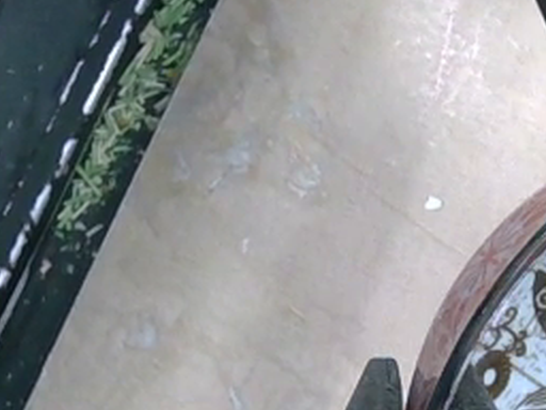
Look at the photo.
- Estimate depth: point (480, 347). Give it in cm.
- 15.0 centimeters
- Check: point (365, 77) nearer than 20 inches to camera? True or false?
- true
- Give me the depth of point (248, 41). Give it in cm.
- 31.0 centimeters
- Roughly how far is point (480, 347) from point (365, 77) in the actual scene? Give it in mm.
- 174 millimeters
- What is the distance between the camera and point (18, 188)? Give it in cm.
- 29.0 centimeters
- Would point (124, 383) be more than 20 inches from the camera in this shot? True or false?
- false
